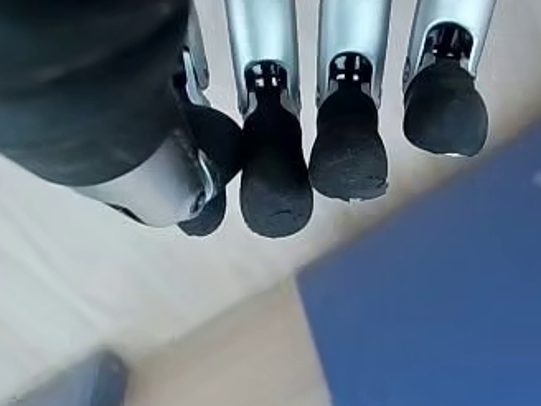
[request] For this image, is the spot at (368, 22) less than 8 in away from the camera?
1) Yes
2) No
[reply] 1)
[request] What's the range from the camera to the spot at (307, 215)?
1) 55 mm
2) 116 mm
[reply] 2)
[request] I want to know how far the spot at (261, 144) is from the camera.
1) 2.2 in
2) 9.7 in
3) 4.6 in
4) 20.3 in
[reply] 3)
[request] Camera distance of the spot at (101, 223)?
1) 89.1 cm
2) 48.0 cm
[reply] 2)
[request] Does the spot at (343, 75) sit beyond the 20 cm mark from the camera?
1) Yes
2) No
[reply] 2)
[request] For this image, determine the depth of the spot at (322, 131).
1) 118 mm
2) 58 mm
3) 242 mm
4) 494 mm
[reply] 1)
